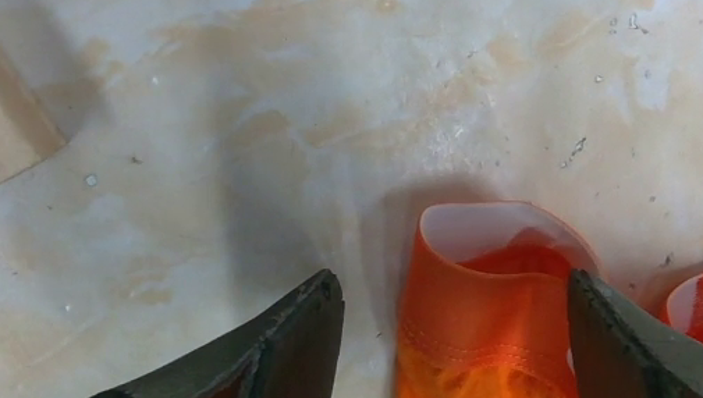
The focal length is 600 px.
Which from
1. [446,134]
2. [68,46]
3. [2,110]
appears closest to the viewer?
[2,110]

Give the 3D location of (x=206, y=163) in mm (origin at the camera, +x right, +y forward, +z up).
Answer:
(-32, 143, 8)

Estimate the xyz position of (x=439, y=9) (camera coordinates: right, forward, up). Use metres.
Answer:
(0.022, 0.147, 0.047)

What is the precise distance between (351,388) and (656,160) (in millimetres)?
112

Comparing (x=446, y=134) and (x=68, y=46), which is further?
(x=446, y=134)

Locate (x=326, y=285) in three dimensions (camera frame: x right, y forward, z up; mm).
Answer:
(-5, 136, -19)

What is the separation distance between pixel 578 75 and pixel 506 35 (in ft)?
0.08

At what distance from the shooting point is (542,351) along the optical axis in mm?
143

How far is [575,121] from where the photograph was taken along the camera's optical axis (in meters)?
0.16

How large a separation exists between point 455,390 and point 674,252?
0.290ft

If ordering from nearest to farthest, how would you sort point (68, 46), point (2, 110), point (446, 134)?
point (2, 110), point (68, 46), point (446, 134)

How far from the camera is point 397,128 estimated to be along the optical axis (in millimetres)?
151

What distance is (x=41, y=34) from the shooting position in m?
0.13

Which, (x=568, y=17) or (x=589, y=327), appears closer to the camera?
(x=589, y=327)

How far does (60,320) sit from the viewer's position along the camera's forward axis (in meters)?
0.14

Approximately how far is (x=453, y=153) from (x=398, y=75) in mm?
25

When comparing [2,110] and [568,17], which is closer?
[2,110]

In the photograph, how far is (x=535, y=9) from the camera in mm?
152

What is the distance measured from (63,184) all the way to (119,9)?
1.51 inches

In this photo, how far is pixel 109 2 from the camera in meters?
0.13

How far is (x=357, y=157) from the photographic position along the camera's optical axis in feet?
0.49

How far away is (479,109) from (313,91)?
0.04 meters

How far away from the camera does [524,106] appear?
0.16m
